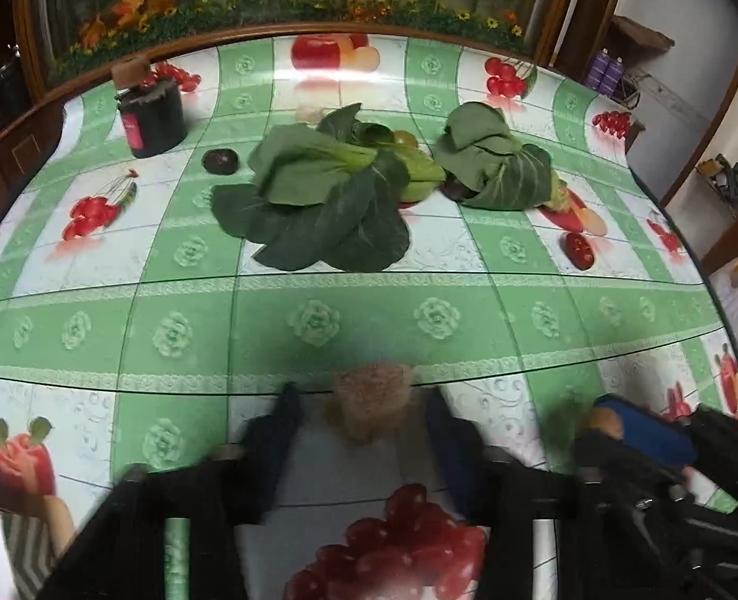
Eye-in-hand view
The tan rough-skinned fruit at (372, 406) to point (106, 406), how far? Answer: Approximately 124 mm.
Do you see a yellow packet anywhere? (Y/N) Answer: N
